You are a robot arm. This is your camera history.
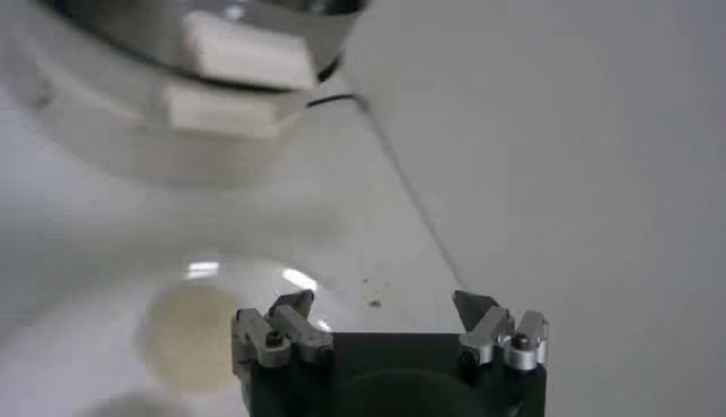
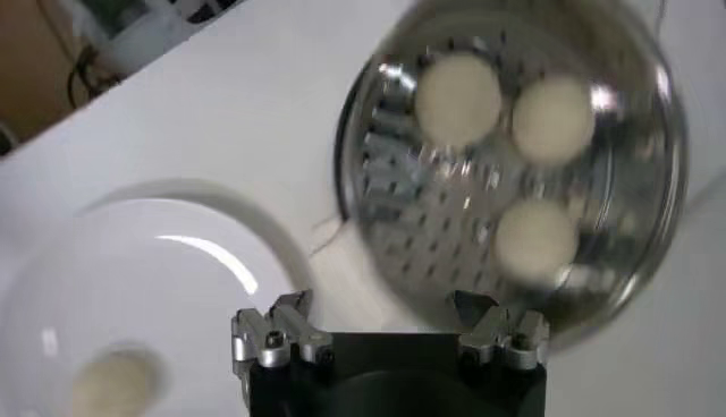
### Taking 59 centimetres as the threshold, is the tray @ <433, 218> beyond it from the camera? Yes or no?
no

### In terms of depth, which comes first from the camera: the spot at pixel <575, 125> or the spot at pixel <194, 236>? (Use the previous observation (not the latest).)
the spot at pixel <194, 236>

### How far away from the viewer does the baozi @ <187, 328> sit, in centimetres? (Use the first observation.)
29.5 centimetres

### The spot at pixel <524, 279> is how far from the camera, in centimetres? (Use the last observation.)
33.7 centimetres

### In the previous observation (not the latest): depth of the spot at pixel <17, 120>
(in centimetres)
31.3 centimetres

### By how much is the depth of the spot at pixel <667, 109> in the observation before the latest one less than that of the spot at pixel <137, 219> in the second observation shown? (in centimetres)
6.7 centimetres

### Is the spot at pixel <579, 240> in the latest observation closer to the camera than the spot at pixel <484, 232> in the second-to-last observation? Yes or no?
yes

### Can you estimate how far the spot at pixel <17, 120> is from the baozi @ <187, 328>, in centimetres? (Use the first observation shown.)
23.0 centimetres

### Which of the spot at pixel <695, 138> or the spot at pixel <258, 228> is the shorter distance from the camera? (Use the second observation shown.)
the spot at pixel <258, 228>

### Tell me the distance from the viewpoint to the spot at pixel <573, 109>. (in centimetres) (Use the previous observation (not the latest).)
41.0 centimetres

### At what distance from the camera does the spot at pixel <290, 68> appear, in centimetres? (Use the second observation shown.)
45.0 centimetres

